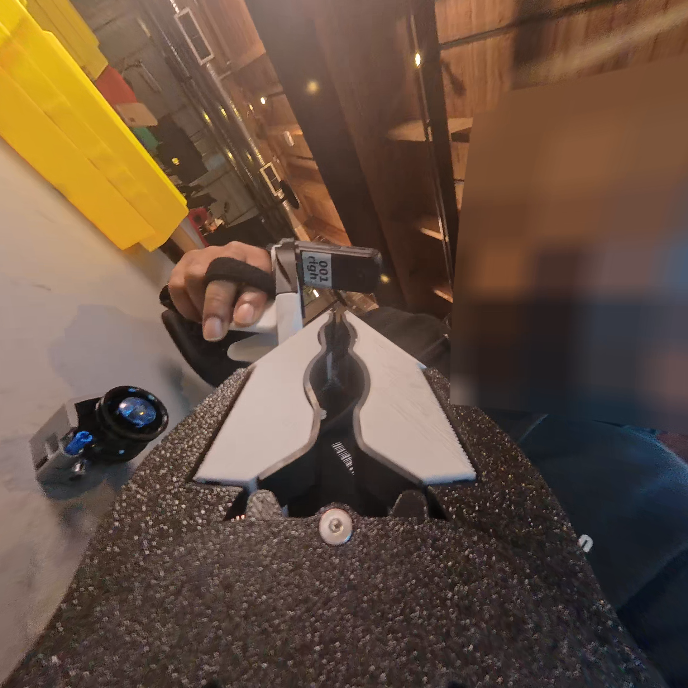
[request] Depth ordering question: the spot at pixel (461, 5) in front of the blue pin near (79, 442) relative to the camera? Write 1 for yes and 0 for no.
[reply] 0
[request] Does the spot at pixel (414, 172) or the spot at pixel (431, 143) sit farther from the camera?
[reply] spot at pixel (414, 172)
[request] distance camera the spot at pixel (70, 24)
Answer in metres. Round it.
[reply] 0.6
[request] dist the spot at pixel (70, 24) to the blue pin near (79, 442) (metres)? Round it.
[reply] 0.9
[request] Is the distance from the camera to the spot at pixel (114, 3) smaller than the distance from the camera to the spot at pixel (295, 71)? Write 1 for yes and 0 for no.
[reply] 0
